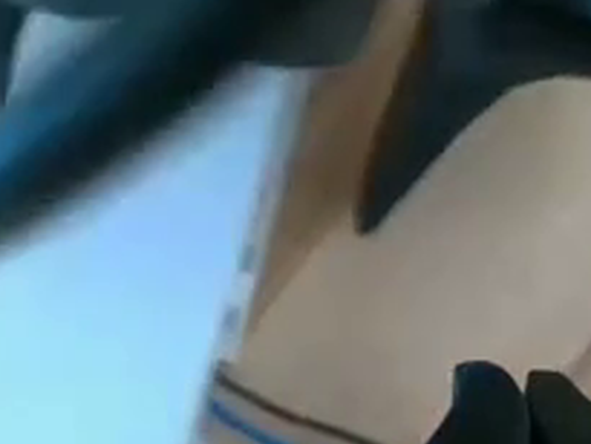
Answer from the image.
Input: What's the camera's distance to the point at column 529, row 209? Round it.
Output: 23 cm
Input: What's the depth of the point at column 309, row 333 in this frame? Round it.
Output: 23 cm
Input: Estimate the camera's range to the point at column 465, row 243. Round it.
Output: 23 cm
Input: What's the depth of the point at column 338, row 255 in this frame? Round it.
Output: 23 cm
